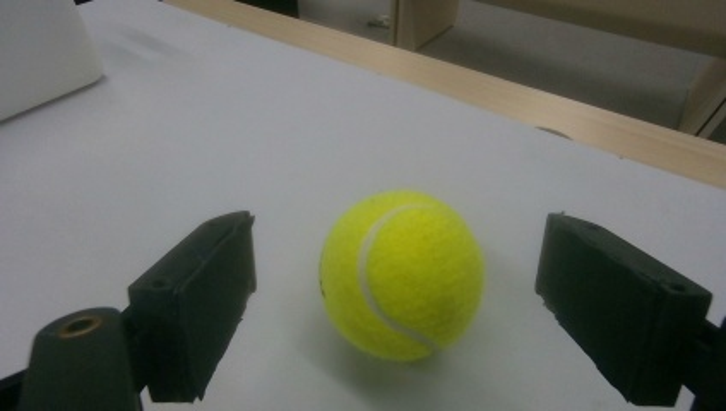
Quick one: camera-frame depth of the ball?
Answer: About 4.9 in.
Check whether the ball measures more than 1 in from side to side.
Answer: Yes.
